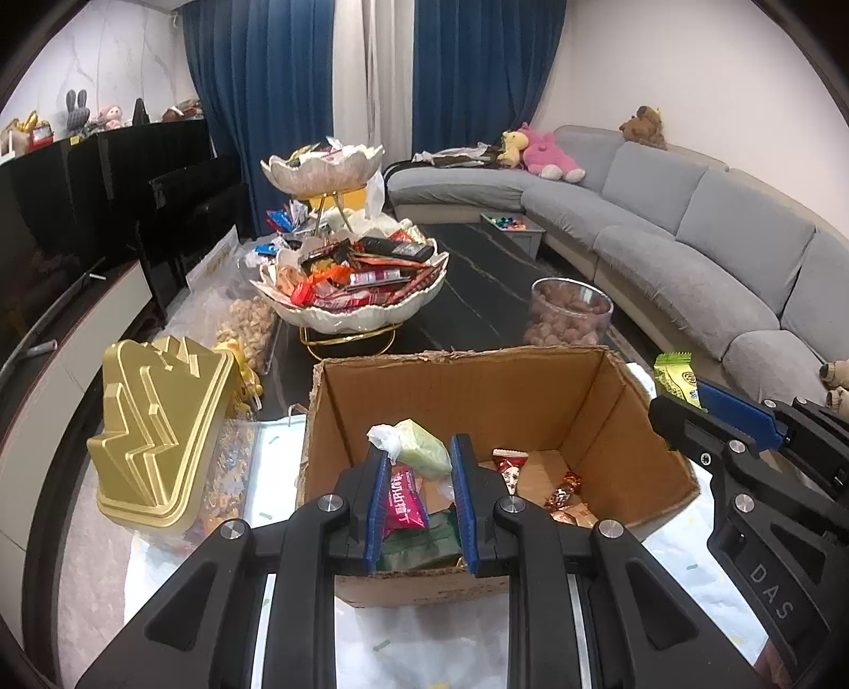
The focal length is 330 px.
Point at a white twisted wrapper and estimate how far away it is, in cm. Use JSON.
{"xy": [422, 451], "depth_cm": 10.9}
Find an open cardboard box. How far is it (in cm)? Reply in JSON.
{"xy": [477, 382], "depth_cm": 24.7}
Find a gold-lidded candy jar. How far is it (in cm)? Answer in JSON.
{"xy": [159, 424], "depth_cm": 19.6}
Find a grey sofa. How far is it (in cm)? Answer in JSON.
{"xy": [690, 249], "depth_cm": 96.5}
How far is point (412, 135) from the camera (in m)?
2.05
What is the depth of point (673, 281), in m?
0.75
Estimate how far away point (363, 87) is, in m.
1.67
